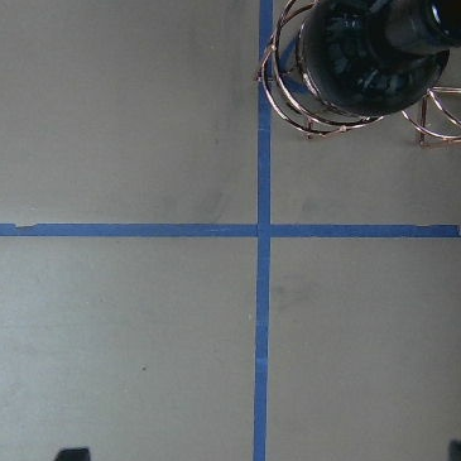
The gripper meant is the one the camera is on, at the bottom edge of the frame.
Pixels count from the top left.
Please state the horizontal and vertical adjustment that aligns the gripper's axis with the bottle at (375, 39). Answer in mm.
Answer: It's 52 millimeters to the right and 135 millimeters up in the gripper's frame.
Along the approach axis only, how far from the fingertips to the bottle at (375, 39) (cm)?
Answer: About 10.0 centimeters, forward only.
